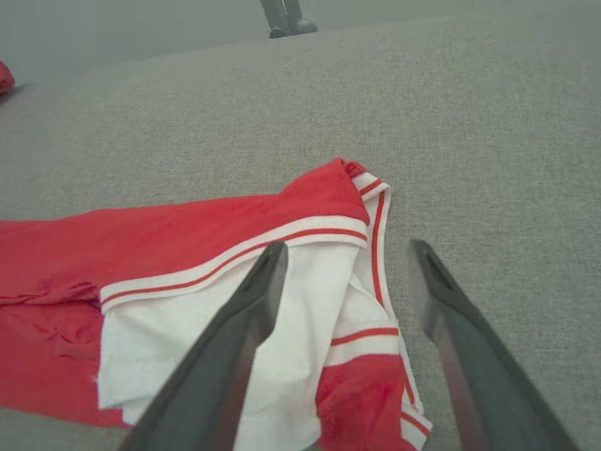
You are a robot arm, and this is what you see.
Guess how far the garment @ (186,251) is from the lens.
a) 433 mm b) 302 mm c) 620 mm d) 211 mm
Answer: d
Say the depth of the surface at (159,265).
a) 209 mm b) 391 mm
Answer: a
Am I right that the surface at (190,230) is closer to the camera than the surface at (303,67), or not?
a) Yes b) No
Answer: a
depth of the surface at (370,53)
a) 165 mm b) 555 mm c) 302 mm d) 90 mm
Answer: c
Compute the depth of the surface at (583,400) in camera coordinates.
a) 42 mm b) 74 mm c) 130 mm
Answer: c
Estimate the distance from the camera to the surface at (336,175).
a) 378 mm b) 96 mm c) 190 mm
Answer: c
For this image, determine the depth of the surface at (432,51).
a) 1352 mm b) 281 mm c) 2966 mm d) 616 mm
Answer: b
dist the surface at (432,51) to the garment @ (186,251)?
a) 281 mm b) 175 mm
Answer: a
